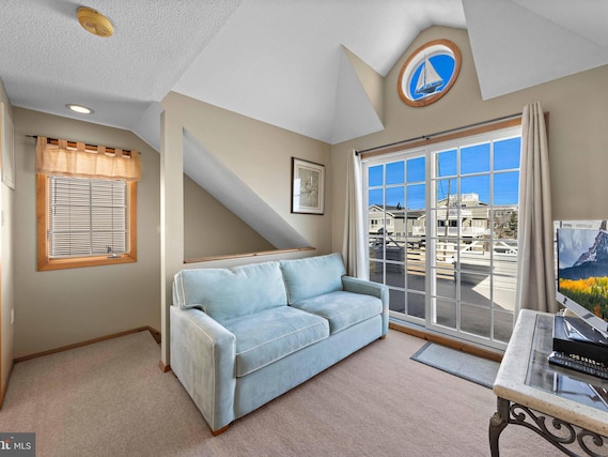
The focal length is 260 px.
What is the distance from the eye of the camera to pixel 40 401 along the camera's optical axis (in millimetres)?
1770

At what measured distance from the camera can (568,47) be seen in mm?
1858

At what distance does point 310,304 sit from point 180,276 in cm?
116

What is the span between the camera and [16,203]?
2.29 m

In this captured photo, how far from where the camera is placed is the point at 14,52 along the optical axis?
60.0 inches

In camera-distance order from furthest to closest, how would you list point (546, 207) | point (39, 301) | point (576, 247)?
point (39, 301), point (546, 207), point (576, 247)

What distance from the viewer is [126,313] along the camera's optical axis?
2.86 meters

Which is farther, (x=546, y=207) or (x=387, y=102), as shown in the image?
(x=387, y=102)

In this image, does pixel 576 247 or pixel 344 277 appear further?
pixel 344 277

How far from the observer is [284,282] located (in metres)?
2.58

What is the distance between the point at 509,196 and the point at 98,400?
3.61m

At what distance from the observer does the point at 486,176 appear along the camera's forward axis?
94.6 inches

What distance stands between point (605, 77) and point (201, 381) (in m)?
3.42

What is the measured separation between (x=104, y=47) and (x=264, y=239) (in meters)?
2.91

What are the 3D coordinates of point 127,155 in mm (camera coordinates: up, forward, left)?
(777, 2765, 1888)

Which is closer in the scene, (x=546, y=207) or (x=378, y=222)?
(x=546, y=207)

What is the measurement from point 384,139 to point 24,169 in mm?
3543

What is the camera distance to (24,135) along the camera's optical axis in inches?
90.7

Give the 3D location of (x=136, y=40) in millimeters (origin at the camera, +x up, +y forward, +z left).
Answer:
(1069, 1469, 954)

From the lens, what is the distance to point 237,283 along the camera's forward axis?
7.11 ft

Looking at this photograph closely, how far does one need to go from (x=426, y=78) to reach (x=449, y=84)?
31cm

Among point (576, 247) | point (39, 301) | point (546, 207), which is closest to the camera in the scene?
point (576, 247)

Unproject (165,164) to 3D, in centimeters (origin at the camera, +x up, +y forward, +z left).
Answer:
(53, 213, 114)
